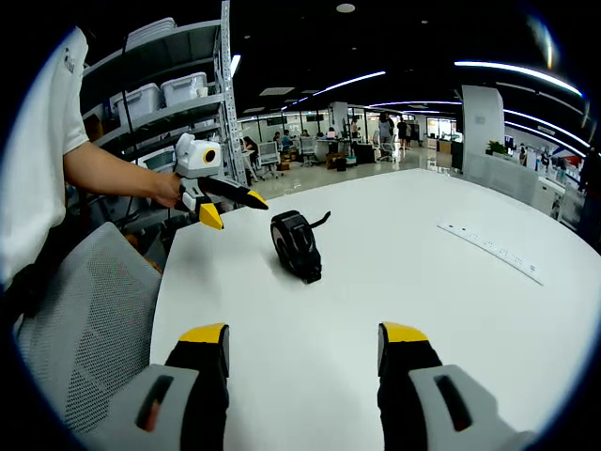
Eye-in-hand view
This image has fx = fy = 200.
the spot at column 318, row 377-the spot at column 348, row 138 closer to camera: the spot at column 318, row 377
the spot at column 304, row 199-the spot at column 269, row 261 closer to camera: the spot at column 269, row 261
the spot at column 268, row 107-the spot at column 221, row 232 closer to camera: the spot at column 221, row 232
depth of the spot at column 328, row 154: 4379 mm
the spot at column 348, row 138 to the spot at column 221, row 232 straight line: 4890 mm
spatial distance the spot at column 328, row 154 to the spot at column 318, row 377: 4689 mm
